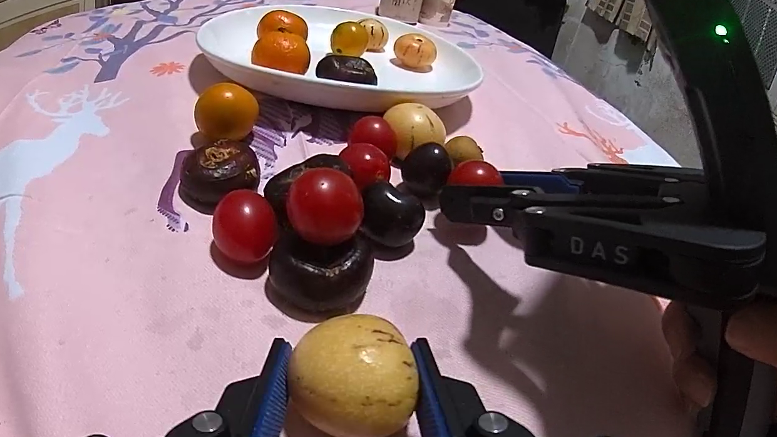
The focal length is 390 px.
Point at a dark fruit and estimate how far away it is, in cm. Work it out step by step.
Location: (317, 279)
Endpoints: (269, 271), (371, 274)
Size in the image = √((371 − 269)² + (274 − 271)²) = 102 px
Physical size ≈ 4.0 cm
Depth = focal length × physical size / size in the image = 390 × 4.0 / 102 = 15.3 cm
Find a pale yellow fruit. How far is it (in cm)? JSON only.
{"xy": [352, 369], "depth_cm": 9.7}
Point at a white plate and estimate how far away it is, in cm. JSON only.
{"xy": [227, 39], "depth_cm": 31.1}
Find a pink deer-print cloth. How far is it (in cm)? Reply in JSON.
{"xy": [49, 298], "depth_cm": 12.5}
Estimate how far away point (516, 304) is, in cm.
17.1
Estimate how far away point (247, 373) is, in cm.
13.0
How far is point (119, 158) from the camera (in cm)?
20.1
